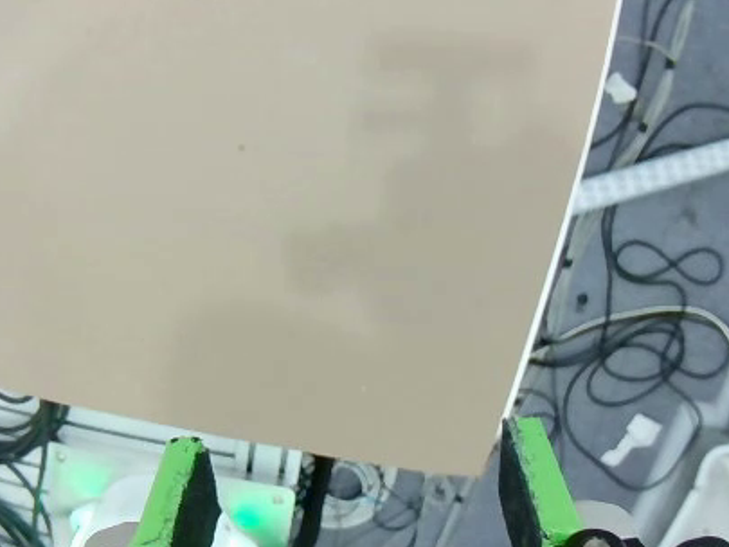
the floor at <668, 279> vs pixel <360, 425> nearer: pixel <360, 425>
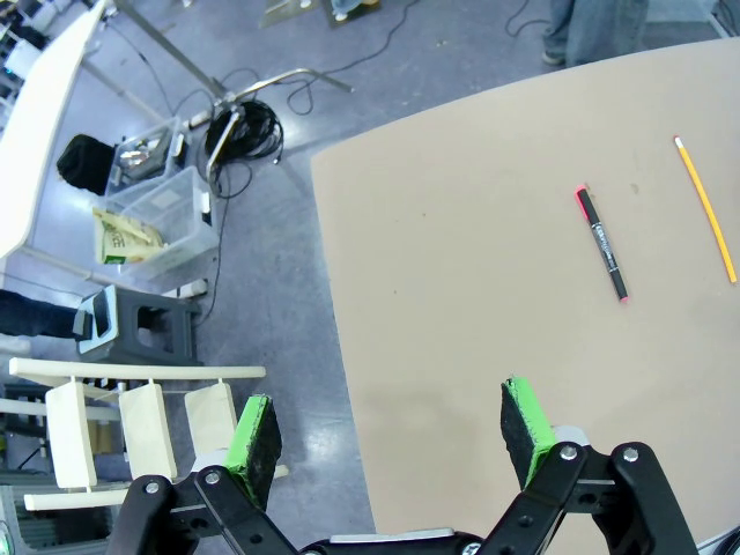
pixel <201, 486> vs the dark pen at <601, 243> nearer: pixel <201, 486>
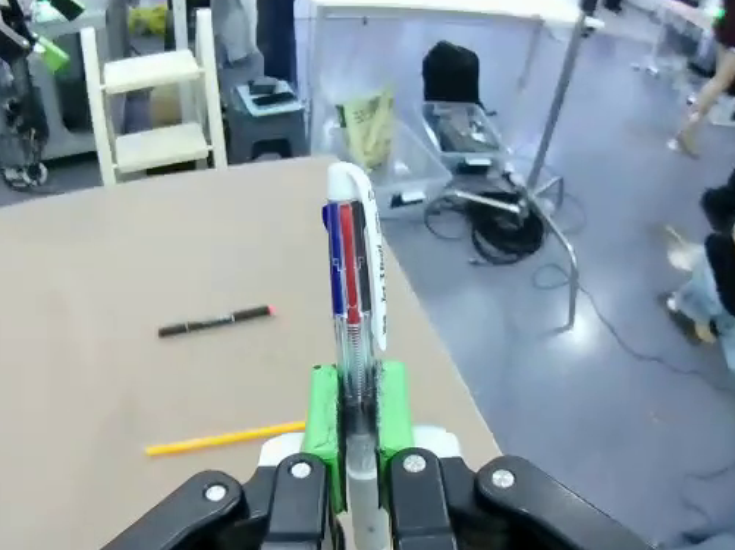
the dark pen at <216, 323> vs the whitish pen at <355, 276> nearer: whitish pen
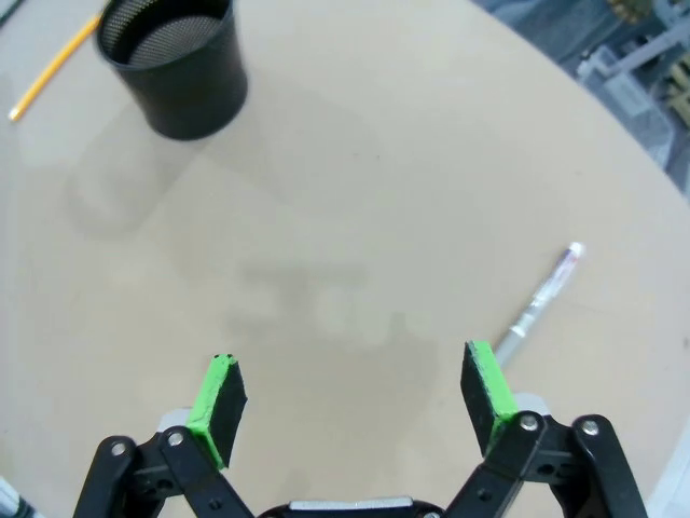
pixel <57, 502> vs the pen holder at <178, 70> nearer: pen holder at <178, 70>
